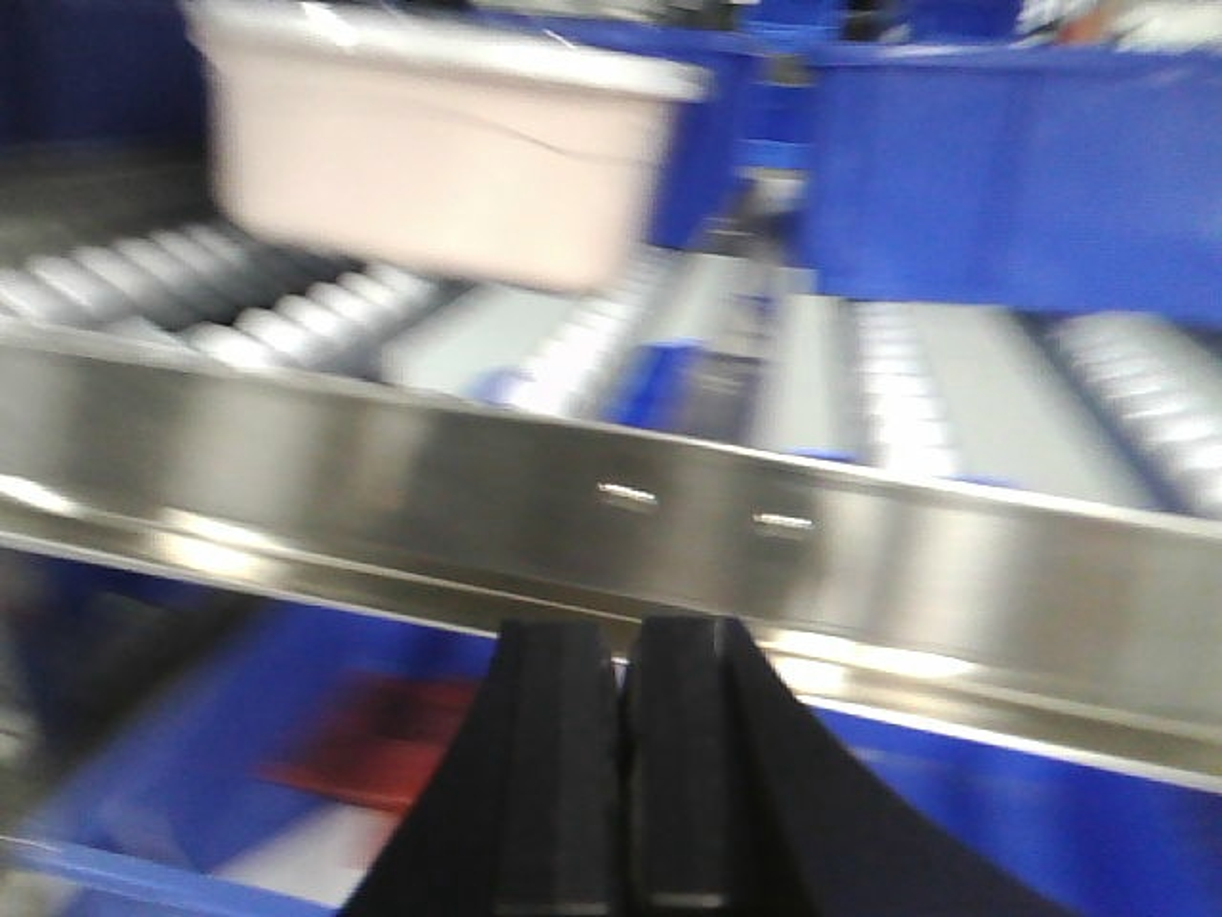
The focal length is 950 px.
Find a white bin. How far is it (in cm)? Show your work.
Location: (451, 148)
Opposite edges: (212, 109), (653, 180)
Size in the image = √((653 − 212)² + (180 − 109)²) = 447 px
Actual size ≈ 29.3 cm
Distance from the camera = focal length × actual size / size in the image = 950 × 29.3 / 447 = 62.3 cm
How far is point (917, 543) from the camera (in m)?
0.320
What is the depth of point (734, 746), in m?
0.089
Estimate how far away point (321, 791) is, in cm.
85.8
